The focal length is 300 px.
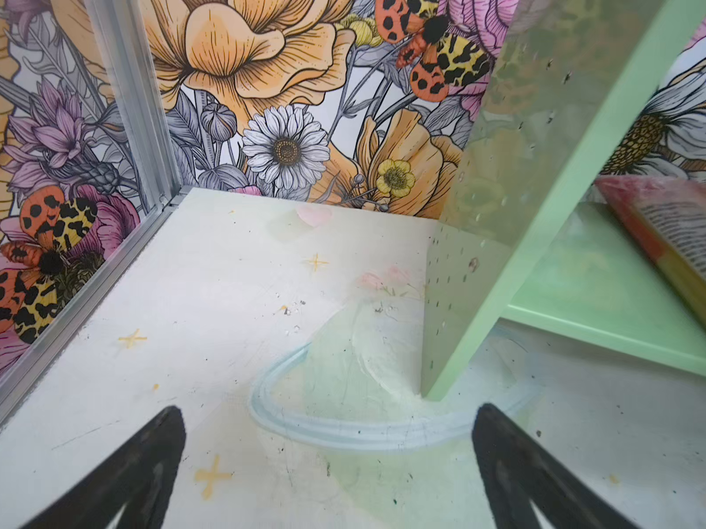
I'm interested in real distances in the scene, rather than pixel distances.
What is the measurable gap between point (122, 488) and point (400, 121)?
42.7cm

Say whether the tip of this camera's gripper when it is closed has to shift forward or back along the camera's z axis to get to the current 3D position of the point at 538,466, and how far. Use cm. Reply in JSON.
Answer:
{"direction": "back", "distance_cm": 1.8}

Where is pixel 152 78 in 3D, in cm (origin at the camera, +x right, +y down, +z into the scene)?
(-26.2, -22.8, 36.3)

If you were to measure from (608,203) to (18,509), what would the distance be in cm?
47.3

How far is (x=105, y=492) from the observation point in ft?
0.198

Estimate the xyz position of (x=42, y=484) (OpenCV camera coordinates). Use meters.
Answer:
(-0.197, 0.131, 0.177)

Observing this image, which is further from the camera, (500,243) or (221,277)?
(221,277)

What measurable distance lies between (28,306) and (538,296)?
43.5 cm

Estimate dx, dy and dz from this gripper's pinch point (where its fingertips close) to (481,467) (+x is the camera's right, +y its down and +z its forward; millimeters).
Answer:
(52, 18, 14)

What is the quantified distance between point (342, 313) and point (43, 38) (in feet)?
1.223

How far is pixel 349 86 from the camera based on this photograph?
37.9cm

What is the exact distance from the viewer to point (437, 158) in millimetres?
437

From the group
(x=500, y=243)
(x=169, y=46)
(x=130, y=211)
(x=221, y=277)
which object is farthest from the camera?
(x=130, y=211)

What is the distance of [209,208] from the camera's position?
1.319ft

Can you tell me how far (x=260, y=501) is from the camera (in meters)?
0.195

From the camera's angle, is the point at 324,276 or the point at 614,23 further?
the point at 324,276

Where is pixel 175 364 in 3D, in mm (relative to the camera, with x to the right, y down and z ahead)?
(-152, 80, 245)

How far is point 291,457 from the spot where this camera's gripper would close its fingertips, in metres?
0.150

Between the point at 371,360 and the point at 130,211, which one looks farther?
the point at 130,211

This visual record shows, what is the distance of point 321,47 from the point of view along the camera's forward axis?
1.154 feet

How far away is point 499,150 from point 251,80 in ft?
1.058

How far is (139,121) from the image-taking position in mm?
373

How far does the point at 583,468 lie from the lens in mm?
248

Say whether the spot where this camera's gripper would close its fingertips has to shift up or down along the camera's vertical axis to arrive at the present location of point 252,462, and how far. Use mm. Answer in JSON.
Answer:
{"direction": "down", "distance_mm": 82}

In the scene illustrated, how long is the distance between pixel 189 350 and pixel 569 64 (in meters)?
0.312

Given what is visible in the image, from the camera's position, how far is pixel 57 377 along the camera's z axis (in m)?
0.221

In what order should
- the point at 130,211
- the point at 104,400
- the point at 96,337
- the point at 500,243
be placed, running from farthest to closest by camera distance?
1. the point at 130,211
2. the point at 96,337
3. the point at 104,400
4. the point at 500,243
